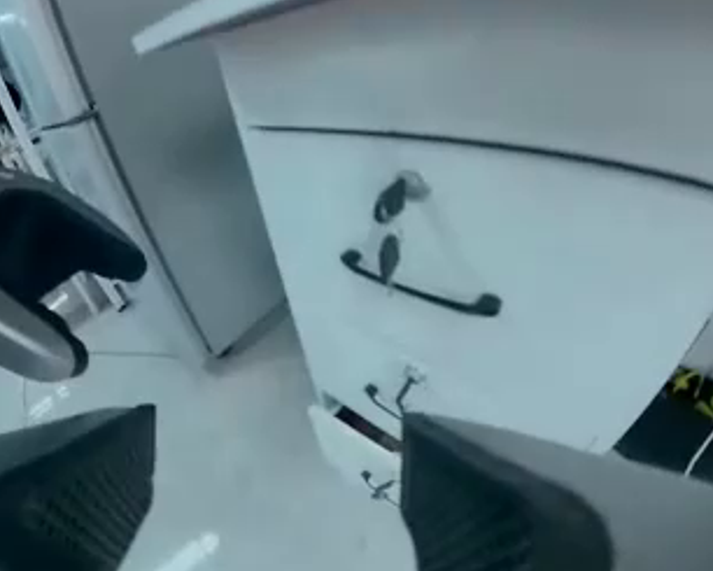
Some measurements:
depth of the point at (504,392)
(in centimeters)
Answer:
About 25.6 cm.
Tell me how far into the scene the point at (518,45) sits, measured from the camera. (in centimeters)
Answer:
About 12.2 cm.
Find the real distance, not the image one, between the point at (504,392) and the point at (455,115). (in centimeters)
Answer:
About 19.6 cm.
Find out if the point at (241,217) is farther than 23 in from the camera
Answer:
Yep.
